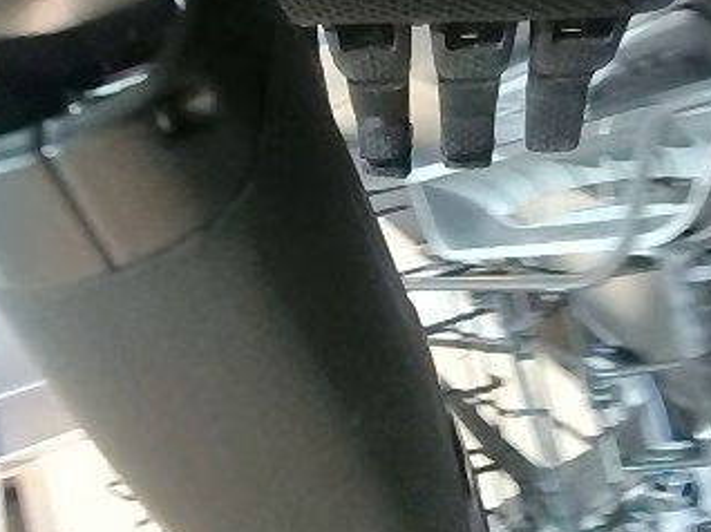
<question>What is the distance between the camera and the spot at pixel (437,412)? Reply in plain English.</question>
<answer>The scene depth at the spot at pixel (437,412) is 3.4 inches.</answer>
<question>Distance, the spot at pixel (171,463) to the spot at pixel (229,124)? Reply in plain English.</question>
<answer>The direct distance between the spot at pixel (171,463) and the spot at pixel (229,124) works out to 1.5 inches.</answer>
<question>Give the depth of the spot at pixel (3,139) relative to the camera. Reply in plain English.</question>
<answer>The estimated depth of the spot at pixel (3,139) from the camera is 2.2 inches.</answer>
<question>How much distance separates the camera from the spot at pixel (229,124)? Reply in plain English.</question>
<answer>The depth of the spot at pixel (229,124) is 2.3 inches.</answer>
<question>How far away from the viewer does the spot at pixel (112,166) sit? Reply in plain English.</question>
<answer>The distance from the camera to the spot at pixel (112,166) is 2.2 inches.</answer>
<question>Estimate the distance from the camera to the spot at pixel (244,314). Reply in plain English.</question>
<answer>The distance between the camera and the spot at pixel (244,314) comes out to 2.5 inches.</answer>
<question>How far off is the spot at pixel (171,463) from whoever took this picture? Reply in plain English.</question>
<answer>Measured from the camera, the spot at pixel (171,463) is 2.9 inches away.</answer>
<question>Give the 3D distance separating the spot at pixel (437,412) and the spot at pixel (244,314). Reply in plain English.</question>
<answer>Measured point to point, the spot at pixel (437,412) and the spot at pixel (244,314) are 1.4 inches apart.</answer>
